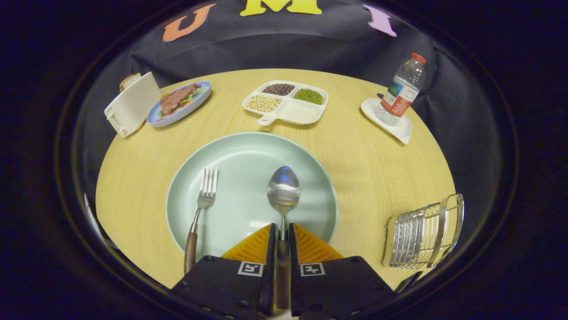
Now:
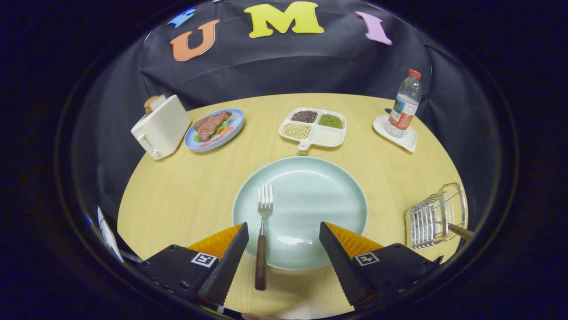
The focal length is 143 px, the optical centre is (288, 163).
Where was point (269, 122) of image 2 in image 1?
[237, 95]
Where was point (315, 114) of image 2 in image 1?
[291, 87]
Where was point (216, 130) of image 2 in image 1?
[179, 103]
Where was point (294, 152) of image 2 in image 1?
[255, 127]
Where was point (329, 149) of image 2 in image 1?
[300, 126]
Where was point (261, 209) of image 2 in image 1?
[202, 198]
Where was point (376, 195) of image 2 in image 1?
[353, 192]
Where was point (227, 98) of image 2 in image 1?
[205, 72]
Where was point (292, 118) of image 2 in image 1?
[263, 90]
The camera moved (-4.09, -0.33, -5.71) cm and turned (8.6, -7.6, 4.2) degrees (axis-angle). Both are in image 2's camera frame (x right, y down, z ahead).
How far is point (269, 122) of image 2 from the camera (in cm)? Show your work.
Same point in image 1: (237, 95)
Lens distortion: too large to triangulate
Depth by eye ≈ 39.9 cm
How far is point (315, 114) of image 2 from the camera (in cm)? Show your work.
Same point in image 1: (291, 87)
Lens distortion: too large to triangulate
Depth by eye ≈ 38.9 cm
